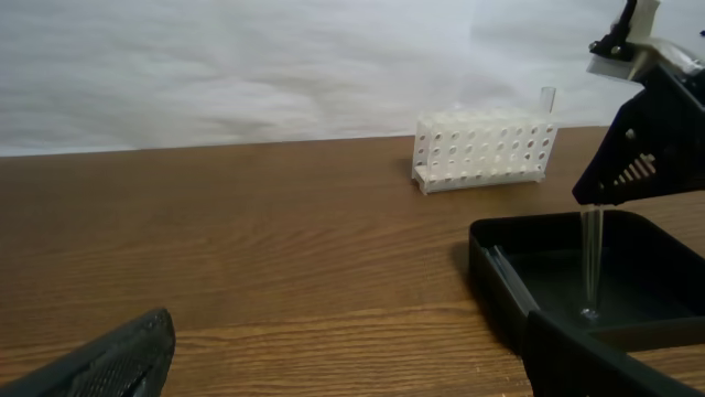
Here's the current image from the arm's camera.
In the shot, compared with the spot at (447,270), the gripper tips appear lower.
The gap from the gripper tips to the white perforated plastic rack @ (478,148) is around 419 millimeters.
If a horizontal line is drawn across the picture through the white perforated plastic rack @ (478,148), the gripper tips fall below it.
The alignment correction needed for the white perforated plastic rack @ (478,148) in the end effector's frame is 149 millimeters right and 74 millimeters down.
